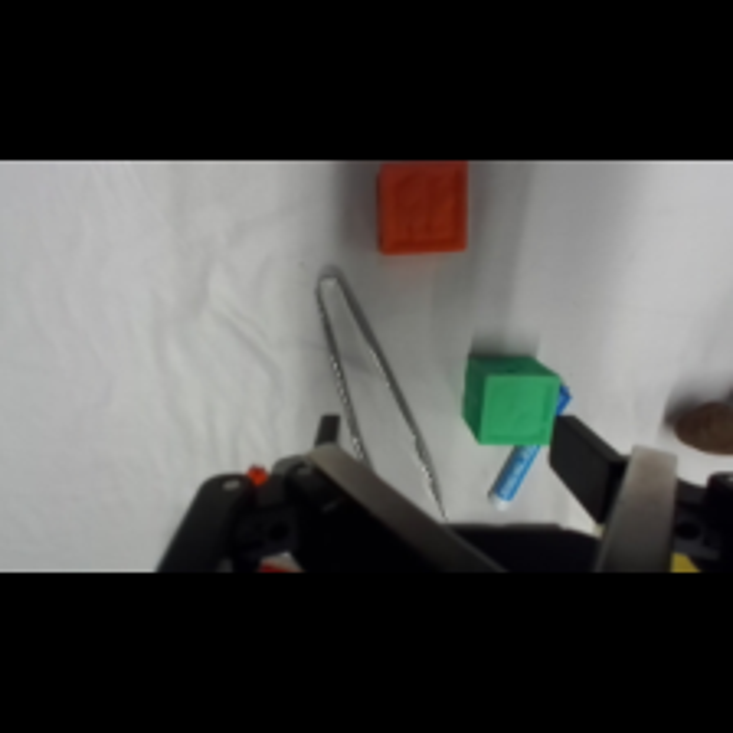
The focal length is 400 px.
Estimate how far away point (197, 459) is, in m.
0.355
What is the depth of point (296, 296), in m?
0.316
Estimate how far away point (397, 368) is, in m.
0.334
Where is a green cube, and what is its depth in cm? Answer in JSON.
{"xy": [508, 400], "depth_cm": 29.3}
